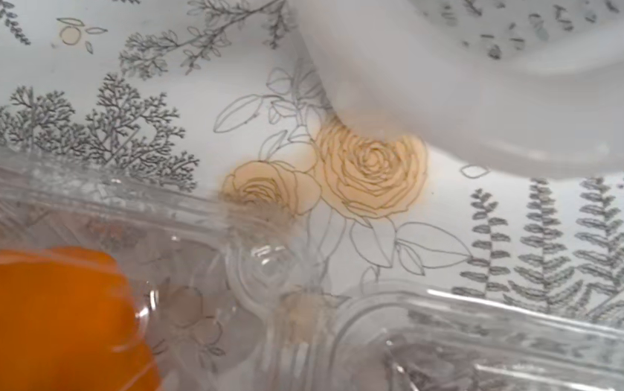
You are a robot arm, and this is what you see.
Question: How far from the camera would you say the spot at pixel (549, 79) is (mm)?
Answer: 77 mm.

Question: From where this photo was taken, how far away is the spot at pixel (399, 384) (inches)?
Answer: 6.6 in.

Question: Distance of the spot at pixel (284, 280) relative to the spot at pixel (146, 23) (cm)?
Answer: 10.0 cm.

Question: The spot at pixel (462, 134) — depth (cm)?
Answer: 7.4 cm.

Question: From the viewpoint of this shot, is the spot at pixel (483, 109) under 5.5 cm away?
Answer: No.

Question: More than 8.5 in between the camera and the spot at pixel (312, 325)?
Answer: No.

